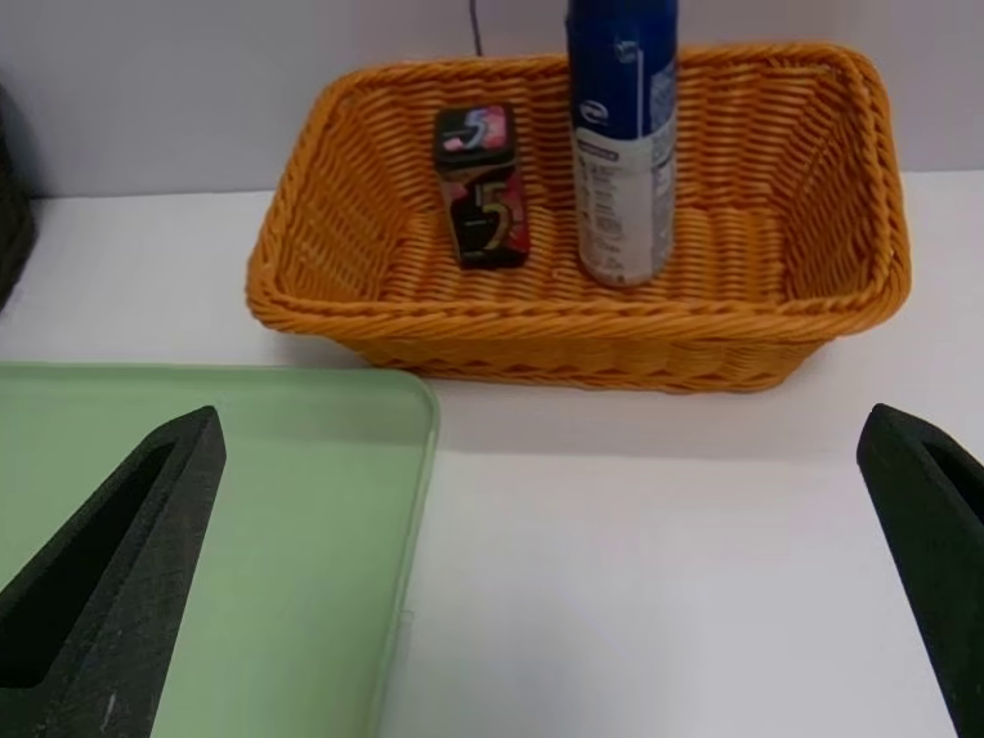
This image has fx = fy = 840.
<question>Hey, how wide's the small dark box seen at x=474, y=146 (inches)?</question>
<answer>Maybe 1.6 in.</answer>
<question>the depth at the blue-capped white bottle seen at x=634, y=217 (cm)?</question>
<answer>Looks like 40.9 cm.</answer>
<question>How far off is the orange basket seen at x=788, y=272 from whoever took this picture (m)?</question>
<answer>Estimated at 0.439 m.</answer>
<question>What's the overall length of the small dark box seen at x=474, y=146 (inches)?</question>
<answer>Around 3.3 in, longest side.</answer>
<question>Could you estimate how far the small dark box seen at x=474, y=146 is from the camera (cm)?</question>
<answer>Somewhere near 41.6 cm.</answer>
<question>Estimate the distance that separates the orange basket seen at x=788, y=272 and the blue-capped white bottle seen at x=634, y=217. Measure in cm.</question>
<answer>Close to 9.5 cm.</answer>
